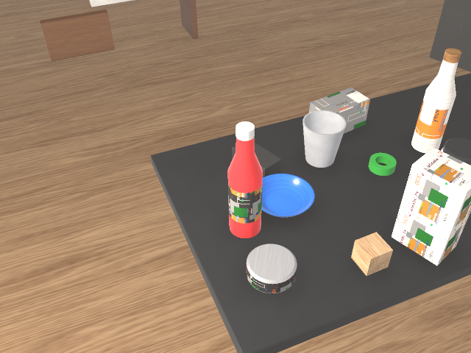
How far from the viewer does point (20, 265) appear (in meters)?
1.669

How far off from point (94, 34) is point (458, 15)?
2202mm

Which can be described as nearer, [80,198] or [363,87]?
[80,198]

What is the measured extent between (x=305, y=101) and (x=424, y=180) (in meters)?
1.675

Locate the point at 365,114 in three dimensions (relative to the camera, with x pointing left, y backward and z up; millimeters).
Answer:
(-306, -1153, 146)

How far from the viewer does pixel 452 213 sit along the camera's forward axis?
2.548ft

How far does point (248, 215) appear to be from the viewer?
869 mm

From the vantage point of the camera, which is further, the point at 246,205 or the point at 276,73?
the point at 276,73

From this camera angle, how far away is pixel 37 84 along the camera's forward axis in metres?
2.585

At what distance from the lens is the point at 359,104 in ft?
3.675

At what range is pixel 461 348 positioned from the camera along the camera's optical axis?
4.656 feet

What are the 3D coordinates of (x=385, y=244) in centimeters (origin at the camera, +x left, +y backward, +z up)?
(-25.6, -83.4, -11.6)

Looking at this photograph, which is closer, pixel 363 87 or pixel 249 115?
pixel 249 115

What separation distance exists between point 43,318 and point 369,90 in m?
1.835

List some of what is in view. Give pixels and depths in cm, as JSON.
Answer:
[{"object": "box", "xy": [434, 205], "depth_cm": 79.7}, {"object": "cup", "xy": [319, 143], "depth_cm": 100.7}]

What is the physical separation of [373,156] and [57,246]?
3.878ft

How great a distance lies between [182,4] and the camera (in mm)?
2971

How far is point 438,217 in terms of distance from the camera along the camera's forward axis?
2.628 ft
